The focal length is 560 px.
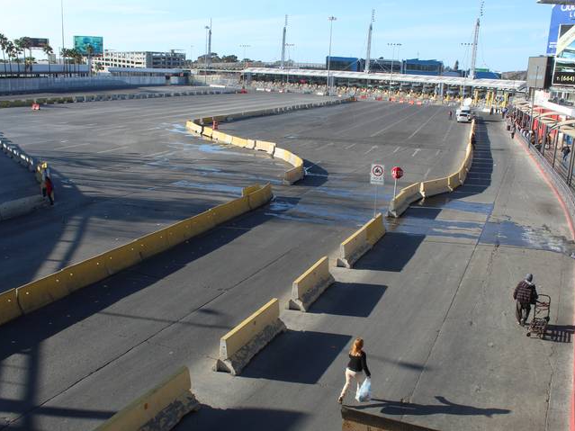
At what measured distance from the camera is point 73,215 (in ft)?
74.9

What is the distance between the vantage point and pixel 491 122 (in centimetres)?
7816

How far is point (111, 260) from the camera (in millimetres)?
16237

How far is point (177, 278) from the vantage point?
16154 mm

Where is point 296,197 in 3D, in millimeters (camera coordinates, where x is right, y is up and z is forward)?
(437, 875, 27331)

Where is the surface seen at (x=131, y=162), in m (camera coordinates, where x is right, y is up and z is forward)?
(-9.76, 3.33, 35.23)

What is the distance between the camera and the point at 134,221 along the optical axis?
21.9 m

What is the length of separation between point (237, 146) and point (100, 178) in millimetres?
15145

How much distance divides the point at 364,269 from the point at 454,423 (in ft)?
26.3

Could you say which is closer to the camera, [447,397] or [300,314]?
[447,397]

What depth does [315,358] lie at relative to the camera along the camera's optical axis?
11761 mm

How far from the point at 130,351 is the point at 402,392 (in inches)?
223

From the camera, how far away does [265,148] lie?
134ft

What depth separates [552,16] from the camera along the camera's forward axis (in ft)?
220

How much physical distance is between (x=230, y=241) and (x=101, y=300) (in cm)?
619

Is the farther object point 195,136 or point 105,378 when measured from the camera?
point 195,136

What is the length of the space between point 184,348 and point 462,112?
67.2m

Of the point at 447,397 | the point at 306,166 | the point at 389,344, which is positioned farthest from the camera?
the point at 306,166

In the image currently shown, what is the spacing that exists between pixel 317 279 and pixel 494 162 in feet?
101

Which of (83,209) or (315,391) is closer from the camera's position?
(315,391)

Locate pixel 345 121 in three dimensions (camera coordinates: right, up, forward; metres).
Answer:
(6.94, 11.11, 66.79)

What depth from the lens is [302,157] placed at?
39757 millimetres

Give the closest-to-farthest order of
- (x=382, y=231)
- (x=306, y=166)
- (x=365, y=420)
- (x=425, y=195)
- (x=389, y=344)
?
(x=365, y=420)
(x=389, y=344)
(x=382, y=231)
(x=425, y=195)
(x=306, y=166)
